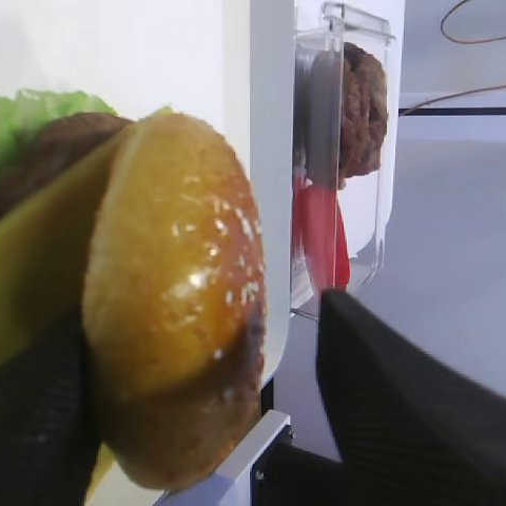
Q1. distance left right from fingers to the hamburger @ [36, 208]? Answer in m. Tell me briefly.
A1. It comes to 0.042m left.

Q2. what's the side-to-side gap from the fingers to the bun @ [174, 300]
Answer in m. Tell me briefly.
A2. 0.008m left, roughly.

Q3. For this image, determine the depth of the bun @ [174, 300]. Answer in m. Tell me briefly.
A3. The camera is 0.093m from the bun @ [174, 300].

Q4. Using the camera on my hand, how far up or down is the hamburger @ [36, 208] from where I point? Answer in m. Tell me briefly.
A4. Just 0.031m up.

